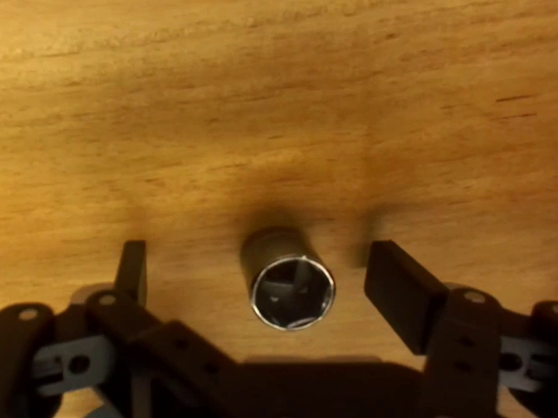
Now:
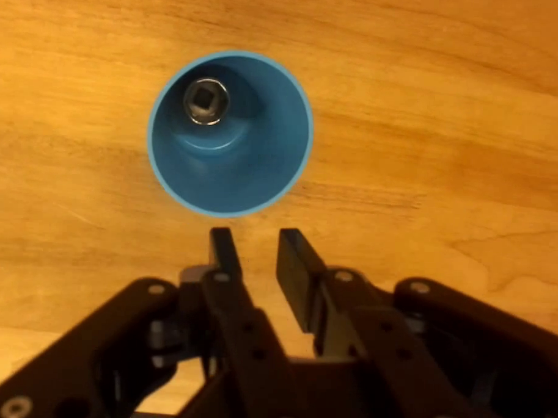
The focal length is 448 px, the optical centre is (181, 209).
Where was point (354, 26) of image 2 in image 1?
out of view
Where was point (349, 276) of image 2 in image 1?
on the gripper
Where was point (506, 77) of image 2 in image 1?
out of view
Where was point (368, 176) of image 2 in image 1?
out of view
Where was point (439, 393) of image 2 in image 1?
on the gripper
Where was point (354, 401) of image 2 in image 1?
on the gripper
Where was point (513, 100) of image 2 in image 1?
out of view
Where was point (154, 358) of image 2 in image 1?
on the gripper
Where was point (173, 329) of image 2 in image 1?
on the gripper
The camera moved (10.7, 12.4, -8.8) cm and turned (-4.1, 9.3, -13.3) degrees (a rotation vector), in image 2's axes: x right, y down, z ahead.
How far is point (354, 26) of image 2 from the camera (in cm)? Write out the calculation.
In image 1: out of view, so can't triangulate
Depth by eye ≈ 27.2 cm
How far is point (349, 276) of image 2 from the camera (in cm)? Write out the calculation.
In image 1: it moves with the camera, so can't triangulate
Depth by eye ≈ 12.9 cm
